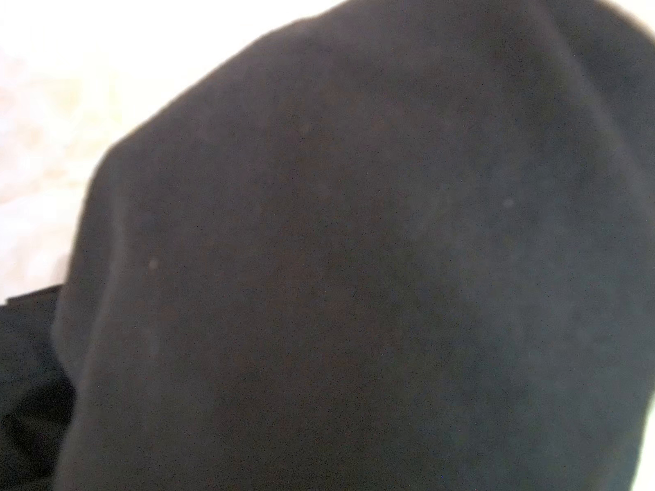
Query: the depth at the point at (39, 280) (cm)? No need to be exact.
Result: It's roughly 11 cm from the lens.
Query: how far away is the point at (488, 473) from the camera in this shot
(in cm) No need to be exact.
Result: Close to 7 cm.
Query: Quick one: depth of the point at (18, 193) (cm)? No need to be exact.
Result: It's about 11 cm away.
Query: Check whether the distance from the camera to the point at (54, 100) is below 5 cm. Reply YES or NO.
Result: NO
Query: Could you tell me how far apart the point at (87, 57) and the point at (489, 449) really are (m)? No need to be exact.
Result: That's roughly 0.20 m.
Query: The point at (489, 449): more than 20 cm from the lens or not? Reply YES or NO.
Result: NO
